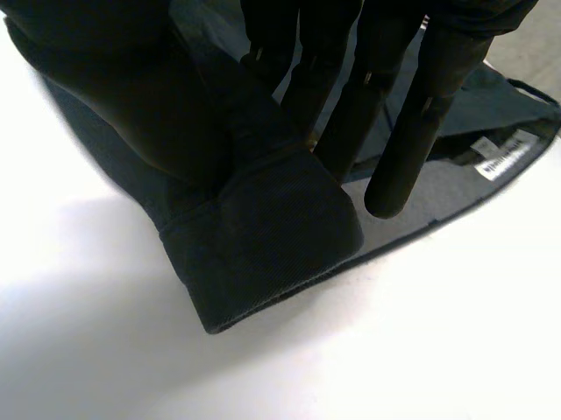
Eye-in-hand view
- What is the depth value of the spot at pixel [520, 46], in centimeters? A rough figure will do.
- Its depth is about 59 cm.
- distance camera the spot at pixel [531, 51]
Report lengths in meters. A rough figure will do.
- It's roughly 0.58 m from the lens.
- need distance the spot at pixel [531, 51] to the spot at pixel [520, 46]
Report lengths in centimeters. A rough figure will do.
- Roughly 2 cm.
